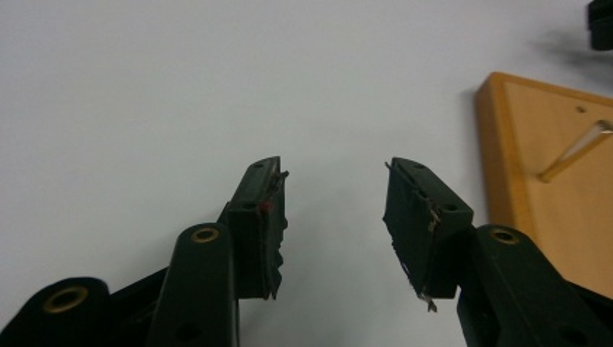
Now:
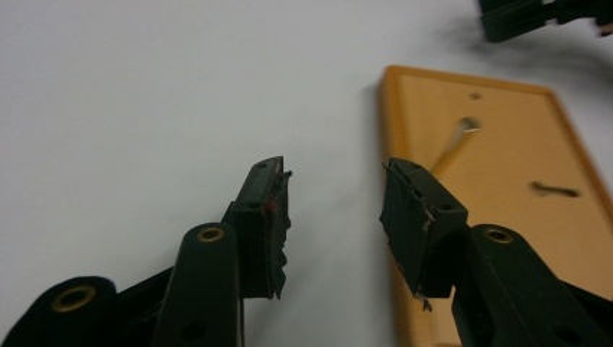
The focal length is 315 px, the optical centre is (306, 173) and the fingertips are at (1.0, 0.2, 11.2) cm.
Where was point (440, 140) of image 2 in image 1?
[549, 145]
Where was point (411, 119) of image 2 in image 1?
[518, 123]
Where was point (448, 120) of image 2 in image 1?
[555, 129]
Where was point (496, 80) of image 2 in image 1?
[599, 96]
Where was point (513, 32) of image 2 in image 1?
out of view
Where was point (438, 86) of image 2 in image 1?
[544, 95]
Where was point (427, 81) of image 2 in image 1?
[532, 90]
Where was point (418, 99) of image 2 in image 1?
[524, 105]
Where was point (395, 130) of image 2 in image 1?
[504, 132]
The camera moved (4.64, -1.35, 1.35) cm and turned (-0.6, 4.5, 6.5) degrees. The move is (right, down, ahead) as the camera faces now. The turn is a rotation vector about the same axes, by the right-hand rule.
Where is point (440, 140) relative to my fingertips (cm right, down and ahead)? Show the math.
Same point in image 1: (549, 145)
Lens distortion: small
Corrected for the turn = (549, 145) rotated by (0.6, -4.5, -6.5) degrees = (508, 119)
Shift in x = 508 - 440 = 68 px
Pixels from centre = 508 - 306 = 202 px
Depth = (focal length * move right - pixels from centre * move ahead) / shift = (315 * 4.64 - 202 * 1.35) / 68 = (1461.6 - 272.7) / 68 = 1188.9 / 68 = 17.5 cm
Right of the camera = (x - centre x) * depth / focal length = (440 - 306) * 17.5 / 315 = 7.4 cm
Down from the camera = (y - centre y) * depth / focal length = (140 - 173) * 17.5 / 315 = -1.8 cm
From the fingertips = (right, down, depth) - fingertips = (7.4, -1.8, 17.5) - (1.0, 0.2, 11.2) = (6.4, -2.0, 6.3) cm
Between the fingers? no
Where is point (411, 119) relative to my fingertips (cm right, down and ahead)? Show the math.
Same point in image 1: (518, 123)
Lens distortion: small
Corrected for the turn = (518, 123) rotated by (0.6, -4.5, -6.5) degrees = (477, 101)
Shift in x = 477 - 411 = 66 px
Pixels from centre = 477 - 306 = 171 px
Depth = (focal length * move right - pixels from centre * move ahead) / shift = (315 * 4.64 - 171 * 1.35) / 66 = (1461.6 - 230.85) / 66 = 1230.75 / 66 = 18.6 cm
Right of the camera = (x - centre x) * depth / focal length = (411 - 306) * 18.6 / 315 = 6.2 cm
Down from the camera = (y - centre y) * depth / focal length = (119 - 173) * 18.6 / 315 = -3.2 cm
From the fingertips = (right, down, depth) - fingertips = (6.2, -3.2, 18.6) - (1.0, 0.2, 11.2) = (5.2, -3.4, 7.4) cm
Between the fingers? no
